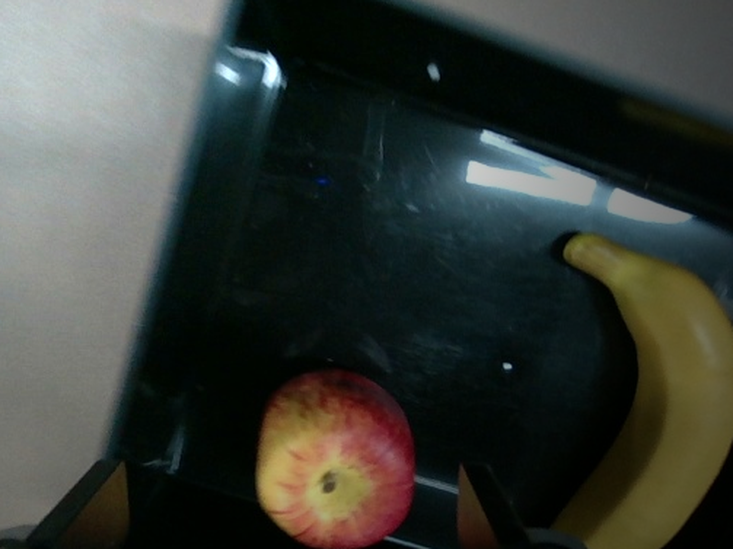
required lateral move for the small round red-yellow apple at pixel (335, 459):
right
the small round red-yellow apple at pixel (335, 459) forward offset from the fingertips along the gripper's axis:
5.7 cm
